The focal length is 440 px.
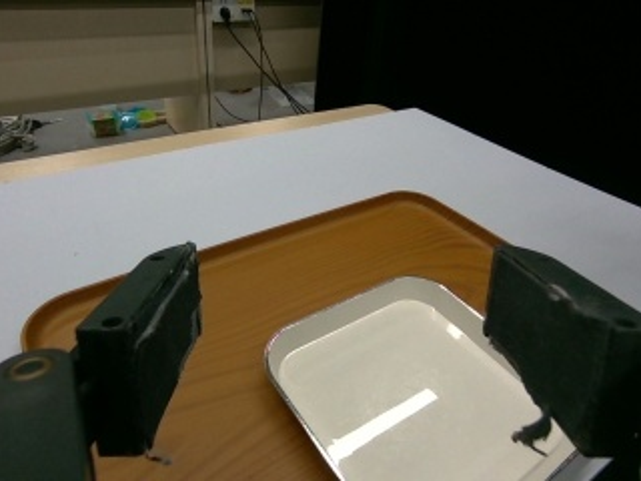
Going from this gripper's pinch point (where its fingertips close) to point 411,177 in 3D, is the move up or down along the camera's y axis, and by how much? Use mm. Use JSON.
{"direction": "up", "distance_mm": 84}

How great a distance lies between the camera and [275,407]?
0.848 feet

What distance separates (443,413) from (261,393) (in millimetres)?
111

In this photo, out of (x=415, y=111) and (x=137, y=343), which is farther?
(x=415, y=111)

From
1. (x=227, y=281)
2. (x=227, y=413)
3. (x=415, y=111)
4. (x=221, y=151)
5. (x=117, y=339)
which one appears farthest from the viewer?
(x=415, y=111)

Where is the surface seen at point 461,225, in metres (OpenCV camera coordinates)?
(0.140, -0.015, 0.435)

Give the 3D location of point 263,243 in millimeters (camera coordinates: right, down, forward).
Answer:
(-51, 3, 387)

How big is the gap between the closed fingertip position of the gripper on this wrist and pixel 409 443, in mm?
177

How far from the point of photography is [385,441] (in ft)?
0.809

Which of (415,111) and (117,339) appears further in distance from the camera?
(415,111)

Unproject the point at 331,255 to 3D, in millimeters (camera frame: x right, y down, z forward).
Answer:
(9, 13, 383)

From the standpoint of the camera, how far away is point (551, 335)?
0.256 feet

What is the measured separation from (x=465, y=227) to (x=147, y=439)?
1.323 feet

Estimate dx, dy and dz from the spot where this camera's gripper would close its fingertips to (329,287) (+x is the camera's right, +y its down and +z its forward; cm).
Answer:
(0.0, 3.0, 23.5)

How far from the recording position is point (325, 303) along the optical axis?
0.333 m

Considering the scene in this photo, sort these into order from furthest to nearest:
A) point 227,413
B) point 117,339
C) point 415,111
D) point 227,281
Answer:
point 415,111, point 227,281, point 227,413, point 117,339

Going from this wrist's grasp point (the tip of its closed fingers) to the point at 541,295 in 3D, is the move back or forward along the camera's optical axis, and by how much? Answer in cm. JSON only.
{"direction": "back", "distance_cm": 3.3}

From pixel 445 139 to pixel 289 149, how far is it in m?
0.238

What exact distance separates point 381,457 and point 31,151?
2.261m

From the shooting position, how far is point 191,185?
466 mm

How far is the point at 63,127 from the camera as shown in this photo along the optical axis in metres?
2.202

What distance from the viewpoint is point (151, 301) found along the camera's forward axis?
0.237 feet

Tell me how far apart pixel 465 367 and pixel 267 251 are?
18.4 cm

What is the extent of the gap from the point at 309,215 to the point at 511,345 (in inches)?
13.99

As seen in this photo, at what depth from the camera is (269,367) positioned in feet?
0.875

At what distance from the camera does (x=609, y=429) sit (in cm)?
6.9
